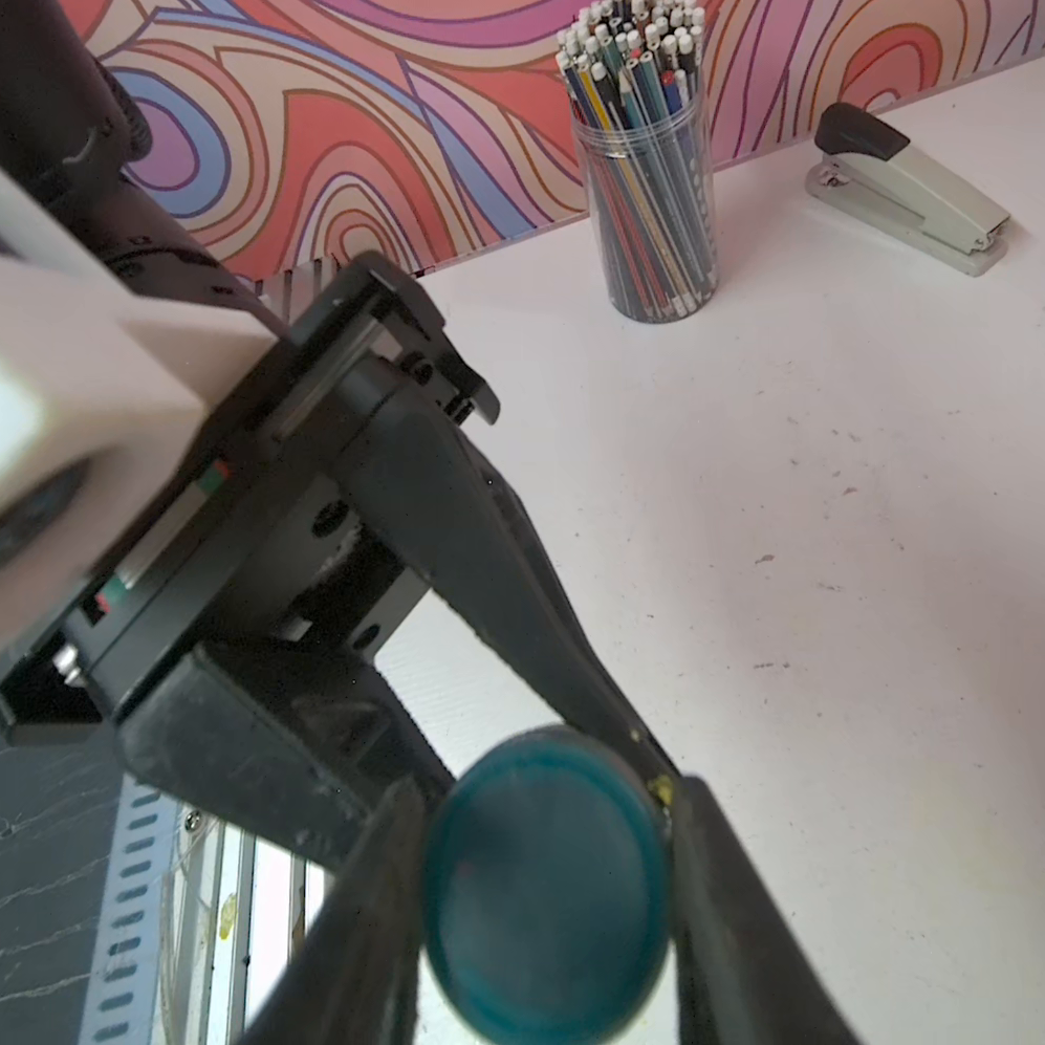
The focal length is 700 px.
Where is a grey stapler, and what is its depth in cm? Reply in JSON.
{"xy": [877, 176], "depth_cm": 49.5}
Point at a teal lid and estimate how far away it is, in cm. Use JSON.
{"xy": [549, 875], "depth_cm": 9.0}
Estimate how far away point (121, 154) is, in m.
0.153
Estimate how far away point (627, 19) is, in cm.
40.4
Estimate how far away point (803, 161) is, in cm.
57.9
